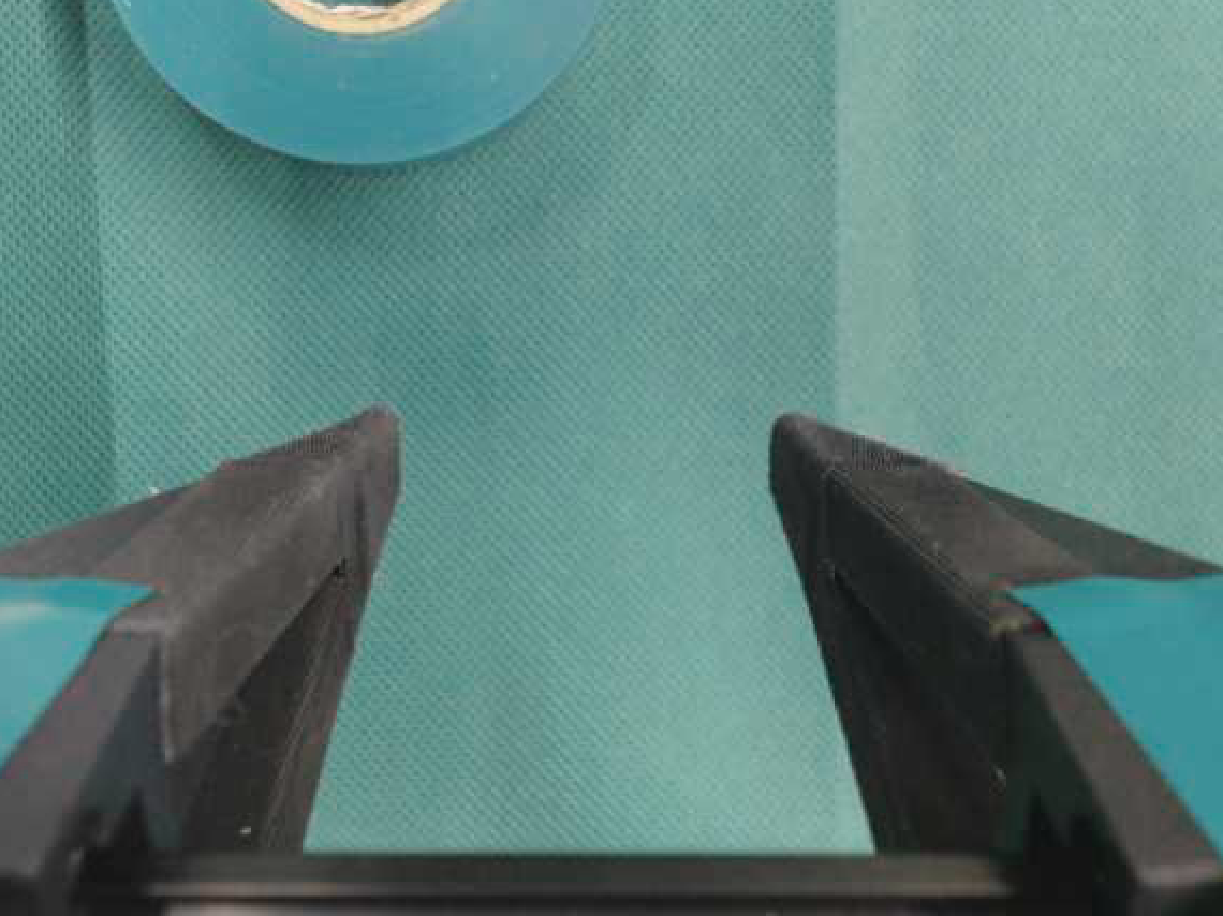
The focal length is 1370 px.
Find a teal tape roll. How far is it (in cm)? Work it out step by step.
Position in the image: (327, 84)
Opposite edges: (127, 25), (593, 25)
Span in pixels = 593 - 127 = 466 px
True span ≈ 6.2 cm
Depth = focal length · true span / span in pixels = 1370 · 6.2 / 466 = 18.2 cm
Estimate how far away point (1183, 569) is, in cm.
10.6
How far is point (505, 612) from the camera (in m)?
0.21
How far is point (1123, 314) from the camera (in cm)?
20.9
